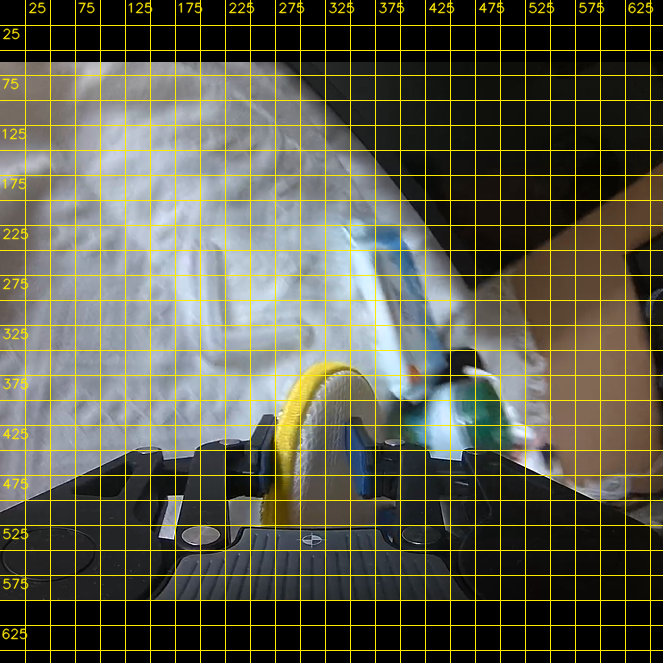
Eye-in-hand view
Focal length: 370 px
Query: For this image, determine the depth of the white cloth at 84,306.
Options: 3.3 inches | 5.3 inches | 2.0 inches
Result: 5.3 inches
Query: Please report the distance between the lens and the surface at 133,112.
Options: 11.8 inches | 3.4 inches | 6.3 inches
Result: 6.3 inches
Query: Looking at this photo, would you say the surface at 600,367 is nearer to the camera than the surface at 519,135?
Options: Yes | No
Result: No
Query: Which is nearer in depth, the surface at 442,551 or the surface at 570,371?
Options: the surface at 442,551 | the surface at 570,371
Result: the surface at 442,551
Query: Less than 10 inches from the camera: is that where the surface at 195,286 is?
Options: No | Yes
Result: Yes
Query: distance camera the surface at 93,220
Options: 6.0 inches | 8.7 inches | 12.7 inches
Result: 6.0 inches
